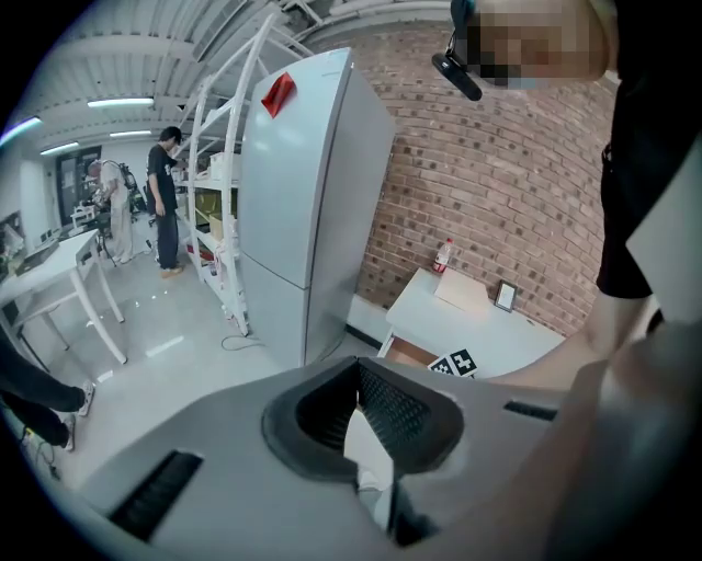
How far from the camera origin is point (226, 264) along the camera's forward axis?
2.732 feet

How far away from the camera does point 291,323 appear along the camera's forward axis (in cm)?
76.3

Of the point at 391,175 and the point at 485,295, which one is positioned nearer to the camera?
the point at 485,295

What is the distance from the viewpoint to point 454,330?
52.6 cm

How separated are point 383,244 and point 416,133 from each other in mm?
715

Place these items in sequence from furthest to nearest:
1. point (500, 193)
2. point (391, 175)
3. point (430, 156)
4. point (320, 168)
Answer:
point (391, 175)
point (430, 156)
point (500, 193)
point (320, 168)

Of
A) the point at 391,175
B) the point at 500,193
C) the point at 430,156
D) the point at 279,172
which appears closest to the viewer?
the point at 279,172

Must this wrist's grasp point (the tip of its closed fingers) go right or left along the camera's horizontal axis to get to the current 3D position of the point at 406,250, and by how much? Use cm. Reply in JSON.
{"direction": "right", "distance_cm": 31.1}

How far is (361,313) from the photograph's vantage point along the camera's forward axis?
130.7 centimetres

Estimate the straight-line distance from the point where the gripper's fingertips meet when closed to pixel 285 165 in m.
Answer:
0.630

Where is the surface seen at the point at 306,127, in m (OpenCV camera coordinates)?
(-0.153, -0.473, 0.401)

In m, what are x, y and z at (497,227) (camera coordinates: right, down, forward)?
(0.760, -0.273, 0.705)

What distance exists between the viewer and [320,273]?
2.317 ft

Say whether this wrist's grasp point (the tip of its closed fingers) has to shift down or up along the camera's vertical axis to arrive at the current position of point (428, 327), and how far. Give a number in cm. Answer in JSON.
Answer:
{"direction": "down", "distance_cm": 11.0}

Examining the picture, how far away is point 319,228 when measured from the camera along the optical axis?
1.889 feet

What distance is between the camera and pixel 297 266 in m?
0.603

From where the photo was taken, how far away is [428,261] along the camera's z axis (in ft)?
3.130

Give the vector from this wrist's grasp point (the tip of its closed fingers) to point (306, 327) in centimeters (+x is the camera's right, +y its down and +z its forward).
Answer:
(-24.9, 18.9, 67.2)

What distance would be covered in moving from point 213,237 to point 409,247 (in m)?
1.422

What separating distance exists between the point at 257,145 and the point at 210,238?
887mm

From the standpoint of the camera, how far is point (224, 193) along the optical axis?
0.638 meters

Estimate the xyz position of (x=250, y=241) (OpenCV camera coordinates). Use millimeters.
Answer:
(-511, -179, 721)

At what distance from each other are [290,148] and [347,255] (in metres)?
0.550

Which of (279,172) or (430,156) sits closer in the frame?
(279,172)

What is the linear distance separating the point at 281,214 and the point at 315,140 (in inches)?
11.07

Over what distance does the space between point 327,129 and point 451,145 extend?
0.727m

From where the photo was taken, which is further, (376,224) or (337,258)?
(376,224)
